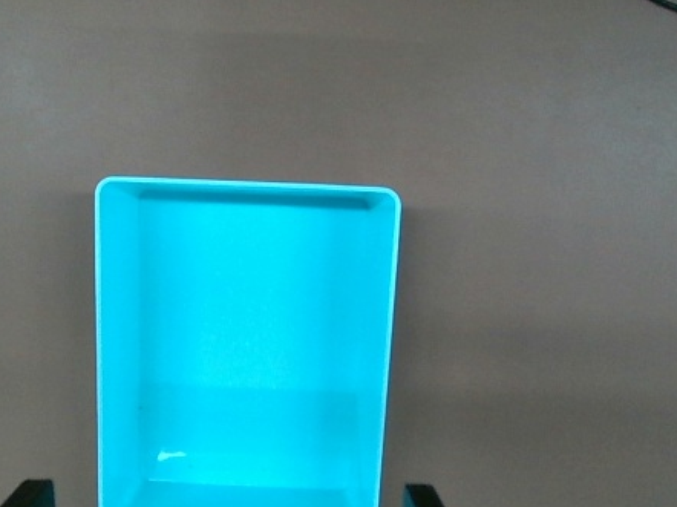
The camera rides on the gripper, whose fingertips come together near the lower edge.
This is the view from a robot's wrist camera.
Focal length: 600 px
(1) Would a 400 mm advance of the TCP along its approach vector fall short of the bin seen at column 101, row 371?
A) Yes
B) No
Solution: B
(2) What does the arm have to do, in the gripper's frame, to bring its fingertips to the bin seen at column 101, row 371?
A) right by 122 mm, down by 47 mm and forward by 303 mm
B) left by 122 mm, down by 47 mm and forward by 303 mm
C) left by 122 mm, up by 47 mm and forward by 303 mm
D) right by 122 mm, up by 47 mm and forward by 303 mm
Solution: B
